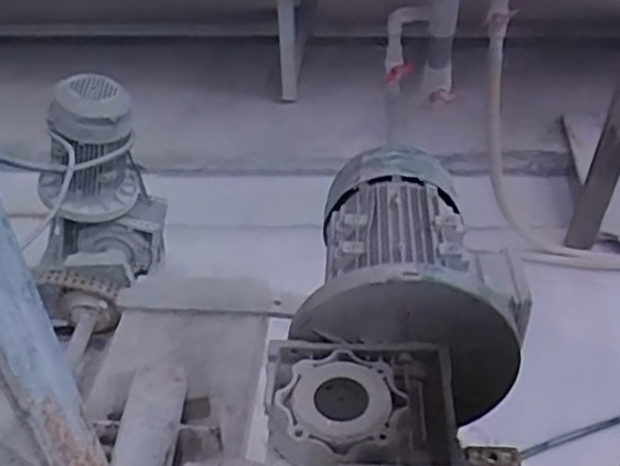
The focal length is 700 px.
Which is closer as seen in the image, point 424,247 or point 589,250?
point 424,247

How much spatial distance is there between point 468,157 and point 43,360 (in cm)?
180.9

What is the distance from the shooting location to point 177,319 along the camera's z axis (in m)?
1.056

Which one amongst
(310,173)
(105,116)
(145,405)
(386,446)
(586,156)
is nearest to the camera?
(386,446)

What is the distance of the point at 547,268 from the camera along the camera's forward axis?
178.2 cm

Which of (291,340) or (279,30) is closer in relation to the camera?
(291,340)

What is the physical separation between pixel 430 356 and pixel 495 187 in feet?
5.018

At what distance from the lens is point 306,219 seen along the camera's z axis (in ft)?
6.320

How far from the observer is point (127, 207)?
1363 millimetres

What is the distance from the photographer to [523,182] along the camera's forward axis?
6.900 ft

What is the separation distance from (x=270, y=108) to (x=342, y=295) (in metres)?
1.610

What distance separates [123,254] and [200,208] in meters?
0.671

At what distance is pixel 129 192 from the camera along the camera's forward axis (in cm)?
136.2

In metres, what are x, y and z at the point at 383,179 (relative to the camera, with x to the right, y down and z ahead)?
(0.073, -0.053, 0.689)

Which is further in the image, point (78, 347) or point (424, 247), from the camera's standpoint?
point (78, 347)

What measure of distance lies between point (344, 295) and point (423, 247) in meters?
0.112

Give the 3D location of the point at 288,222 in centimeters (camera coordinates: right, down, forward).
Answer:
(-6.1, -2.9, 196.2)

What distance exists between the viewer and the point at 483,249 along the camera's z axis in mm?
1735

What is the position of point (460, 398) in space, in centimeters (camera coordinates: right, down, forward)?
(12.7, 14.0, 58.8)

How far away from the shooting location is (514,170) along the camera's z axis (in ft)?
6.922

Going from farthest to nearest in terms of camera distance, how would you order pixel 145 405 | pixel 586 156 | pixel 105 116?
pixel 586 156, pixel 105 116, pixel 145 405

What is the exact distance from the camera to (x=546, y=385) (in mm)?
1843

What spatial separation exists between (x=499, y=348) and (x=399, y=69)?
106.5 centimetres
